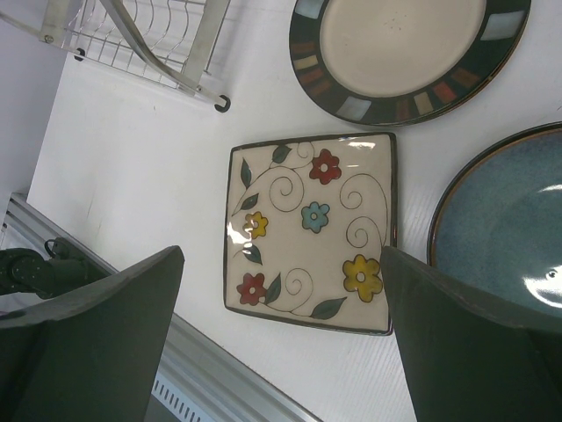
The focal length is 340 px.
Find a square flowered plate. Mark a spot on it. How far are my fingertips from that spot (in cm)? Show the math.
Where the fingertips would meet: pixel (278, 256), depth ≈ 14.9 cm
Square flowered plate: pixel (312, 233), depth ≈ 40.5 cm
Ahead = object depth - fingertip depth = 40.5 - 14.9 = 25.6 cm
Right of the fingertips ≈ 3.7 cm
Down from the fingertips ≈ 0.3 cm
Straight-line distance = √(ahead² + right² + down²) = √(25.6² + 3.7² + 0.3²) = 25.9 cm
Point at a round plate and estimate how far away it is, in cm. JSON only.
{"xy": [404, 44], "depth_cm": 34.0}
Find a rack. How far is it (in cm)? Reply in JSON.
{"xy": [158, 44], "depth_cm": 55.0}
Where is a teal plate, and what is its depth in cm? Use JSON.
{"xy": [500, 220], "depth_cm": 30.5}
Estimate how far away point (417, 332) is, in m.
0.11
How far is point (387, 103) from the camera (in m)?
0.34
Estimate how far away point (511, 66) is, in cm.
32.2
